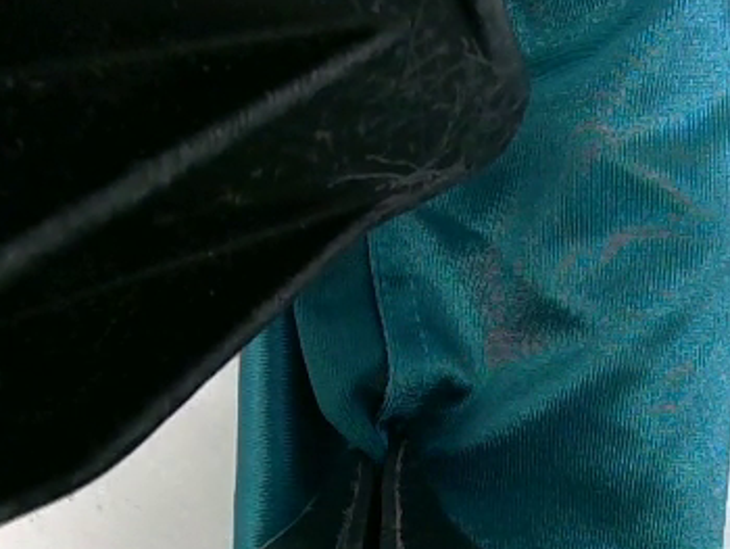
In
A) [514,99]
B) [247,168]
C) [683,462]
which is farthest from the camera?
[683,462]

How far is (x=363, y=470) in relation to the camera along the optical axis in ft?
0.418

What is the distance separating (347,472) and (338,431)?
1.8 centimetres

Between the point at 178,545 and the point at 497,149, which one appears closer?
the point at 497,149

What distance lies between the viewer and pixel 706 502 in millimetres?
123

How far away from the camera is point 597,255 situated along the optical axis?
12.4cm

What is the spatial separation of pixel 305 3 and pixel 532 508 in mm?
91

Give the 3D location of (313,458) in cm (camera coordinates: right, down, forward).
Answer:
(-0.9, 3.3, 14.7)

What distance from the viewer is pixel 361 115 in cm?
7.8

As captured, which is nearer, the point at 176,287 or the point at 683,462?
the point at 176,287

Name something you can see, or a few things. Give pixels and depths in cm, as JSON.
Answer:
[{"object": "cloth", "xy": [618, 272], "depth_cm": 12.3}]

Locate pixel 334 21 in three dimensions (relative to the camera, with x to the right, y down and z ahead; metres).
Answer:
(-0.002, -0.020, 0.070)

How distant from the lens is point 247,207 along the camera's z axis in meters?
0.074

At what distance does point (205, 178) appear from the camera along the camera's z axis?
0.067 m

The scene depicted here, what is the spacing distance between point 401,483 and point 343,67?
0.068 m

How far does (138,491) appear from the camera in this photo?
0.169m

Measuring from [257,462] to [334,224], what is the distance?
0.077 meters

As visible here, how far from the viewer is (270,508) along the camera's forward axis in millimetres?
148
